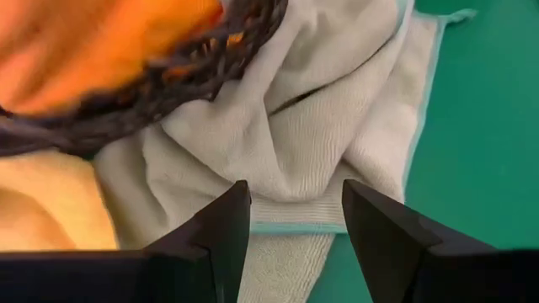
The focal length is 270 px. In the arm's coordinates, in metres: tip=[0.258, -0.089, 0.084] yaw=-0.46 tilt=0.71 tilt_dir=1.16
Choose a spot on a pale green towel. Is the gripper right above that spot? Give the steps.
Pale green towel: at (320, 126)
Where the gripper would land: (290, 217)
Offset right in the picture ≈ 0.020 m
Offset up in the picture ≈ 0.054 m
Picture right, in the arm's axes = (cos(yaw), sin(yaw)) = (cos(-0.46), sin(-0.46)) = (0.896, -0.444)
Picture up, in the arm's axes = (-sin(yaw), cos(yaw)) = (0.444, 0.896)
Move = offset right × picture right + offset up × picture up = 0.020 × (0.896, -0.444) + 0.054 × (0.444, 0.896) = (0.042, 0.040) m
Target = tip + move = (0.258, -0.089) + (0.042, 0.040) = (0.300, -0.049) m
Distance to move = √(0.042² + 0.040²) = 0.058 m
Lined up (within 0.02 m)? 0.058 ≥ 0.02, so no
